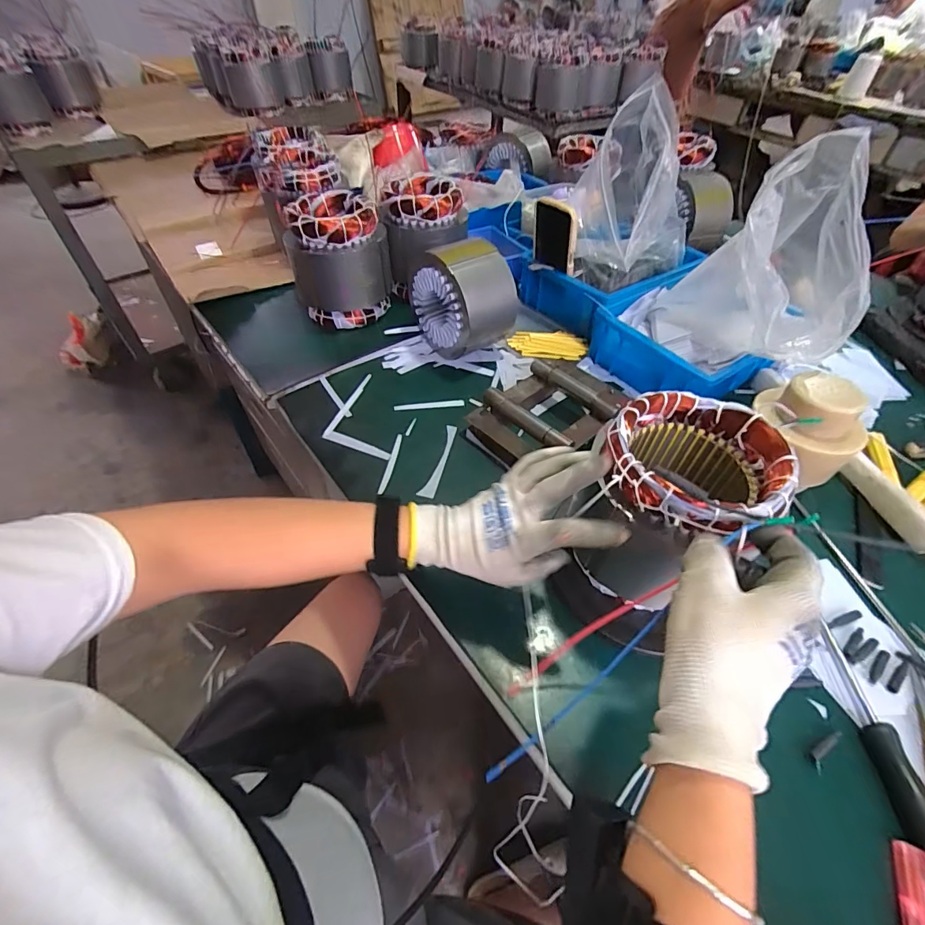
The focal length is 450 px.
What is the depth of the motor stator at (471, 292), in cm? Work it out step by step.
Edges: (447, 245), (481, 349)
True size: about 16.2 cm
Apparent size = sqrt((481 - 447)^2 + (349 - 245)^2) = 109 px
Distance from the camera = focal length * true size / apparent size = 450 * 16.2 / 109 = 66.9 cm
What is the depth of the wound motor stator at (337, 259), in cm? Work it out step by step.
Edges: (337, 188), (337, 329)
True size: about 22.3 cm
Apparent size = 329 - 188 = 141 px
Distance from the camera = focal length * true size / apparent size = 450 * 22.3 / 141 = 71.2 cm
